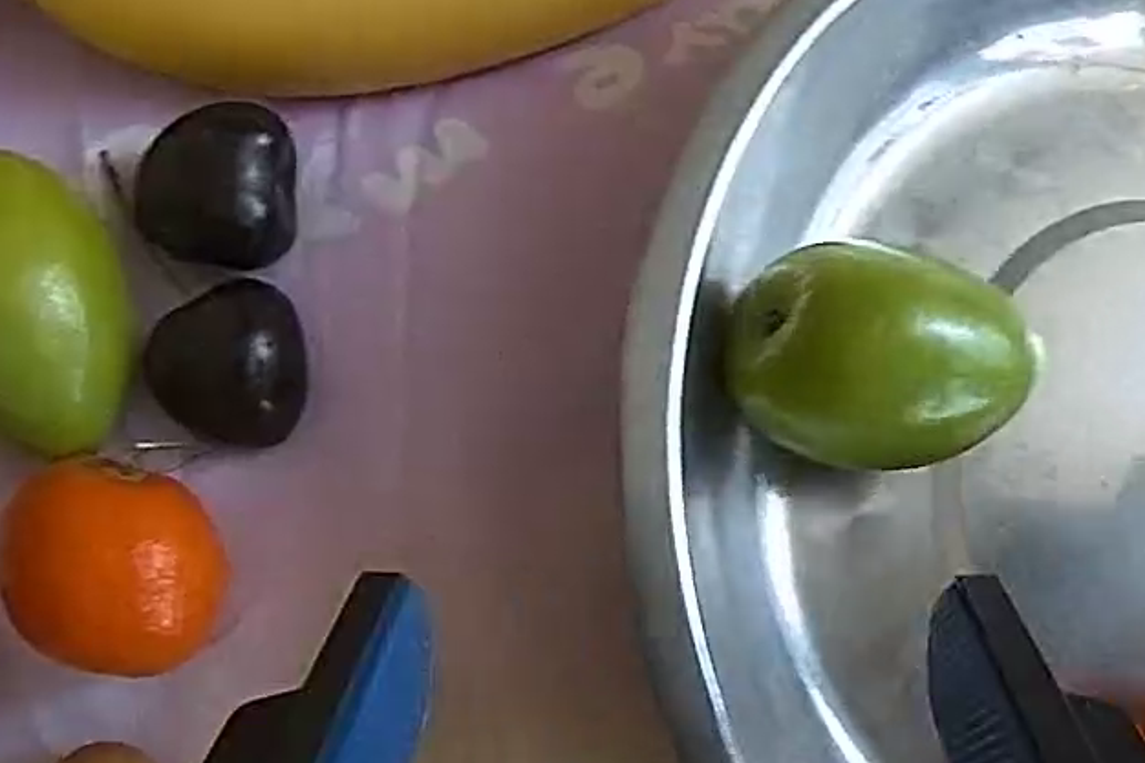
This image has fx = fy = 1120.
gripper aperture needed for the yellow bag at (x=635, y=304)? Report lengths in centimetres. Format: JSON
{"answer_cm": null}
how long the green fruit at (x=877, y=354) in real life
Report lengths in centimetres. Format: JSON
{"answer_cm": 5.0}
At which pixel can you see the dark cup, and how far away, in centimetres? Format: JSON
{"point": null, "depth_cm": null}
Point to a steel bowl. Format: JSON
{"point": [823, 79]}
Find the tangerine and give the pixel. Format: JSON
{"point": [112, 568]}
